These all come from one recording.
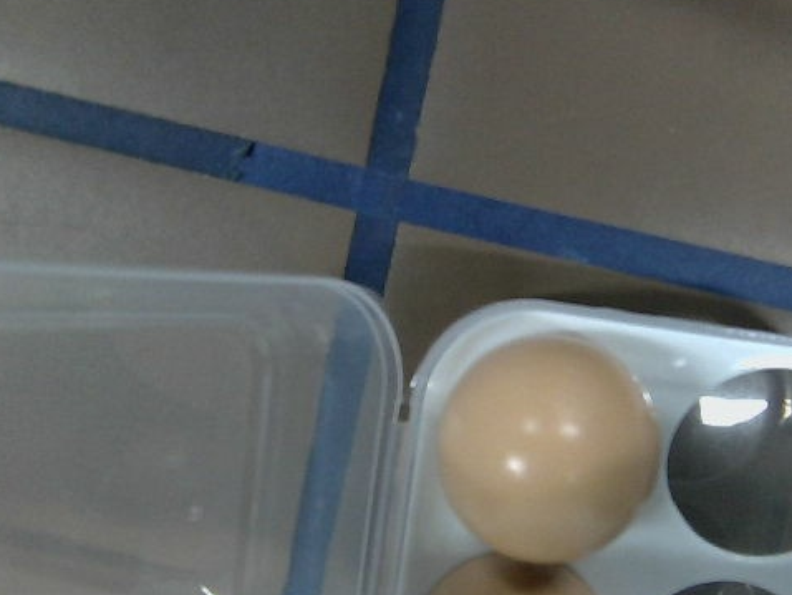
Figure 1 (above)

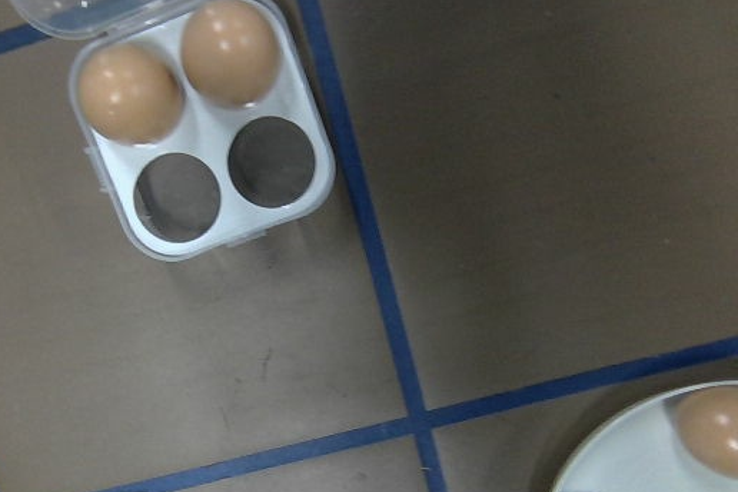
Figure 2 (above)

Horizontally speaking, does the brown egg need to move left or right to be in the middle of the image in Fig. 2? Right.
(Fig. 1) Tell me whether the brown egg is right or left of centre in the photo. Right.
